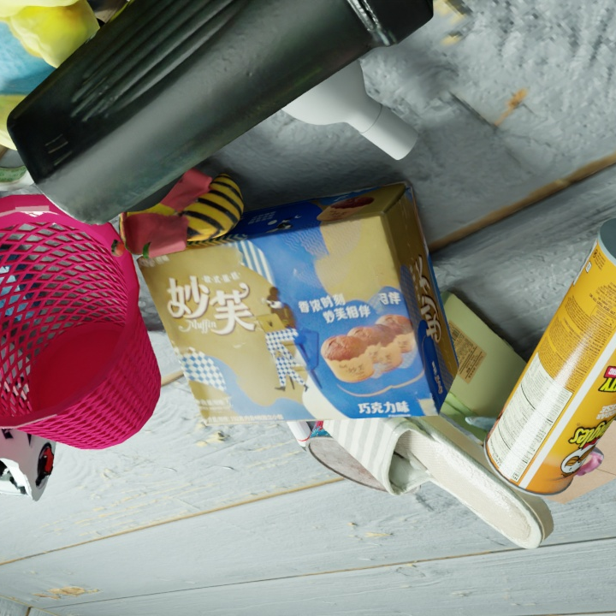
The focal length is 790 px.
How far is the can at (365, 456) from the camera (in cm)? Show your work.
Edges: (308, 434), (421, 431)
True size ≈ 12.1 cm
Size in pixels = √((421 - 308)² + (434 - 431)²) = 113 px
Depth = focal length × true size / size in pixels = 790 × 12.1 / 113 = 84.6 cm
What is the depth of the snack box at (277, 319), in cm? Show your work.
Edges: (167, 337), (437, 284)
True size ≈ 20.7 cm
Size in pixels = √((437 - 167)² + (337 - 284)²) = 275 px
Depth = focal length × true size / size in pixels = 790 × 20.7 / 275 = 59.5 cm
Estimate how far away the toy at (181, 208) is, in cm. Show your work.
Edges: (130, 252), (236, 183)
True size ≈ 9.1 cm
Size in pixels = √((236 - 130)² + (252 - 183)²) = 126 px
Depth = focal length × true size / size in pixels = 790 × 9.1 / 126 = 57.1 cm
